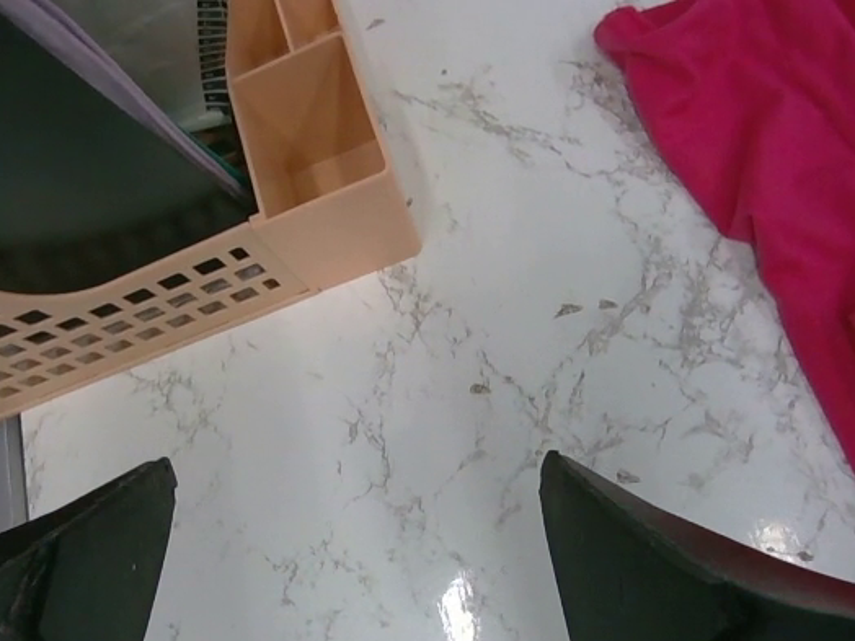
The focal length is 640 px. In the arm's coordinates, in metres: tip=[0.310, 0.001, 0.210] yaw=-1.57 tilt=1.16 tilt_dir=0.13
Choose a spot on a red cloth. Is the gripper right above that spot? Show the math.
Red cloth: at (753, 90)
Spot straight below the gripper: (465, 523)
Error right in the image: about 0.159 m
Error up in the image: about 0.211 m
Image right, in the arm's axes = (cos(yaw), sin(yaw)) = (cos(-1.57), sin(-1.57)) = (0.001, -1.000)
Image up, in the arm's axes = (-sin(yaw), cos(yaw)) = (1.000, 0.001)
Move = error right * image right + error up * image up = 0.159 * (0.001, -1.000) + 0.211 * (1.000, 0.001) = (0.211, -0.159) m
Goal = tip + move = (0.310, 0.001) + (0.211, -0.159) = (0.521, -0.158) m
Length of the move = sqrt(0.211^2 + (-0.159)^2) = 0.264 m
Lined up (within 0.02 m)? 0.264 >= 0.02, so no
